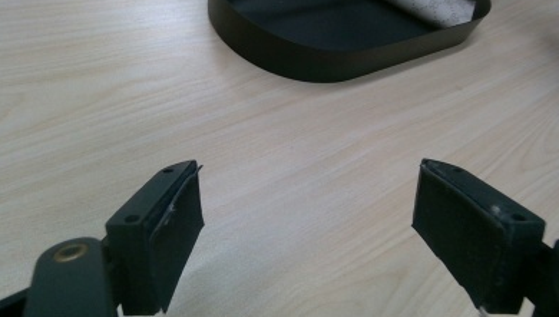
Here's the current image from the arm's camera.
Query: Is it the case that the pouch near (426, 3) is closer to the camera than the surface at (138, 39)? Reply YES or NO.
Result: NO
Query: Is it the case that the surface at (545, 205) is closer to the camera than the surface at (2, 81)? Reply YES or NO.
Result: NO
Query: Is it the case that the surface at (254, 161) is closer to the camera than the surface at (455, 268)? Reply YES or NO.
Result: NO
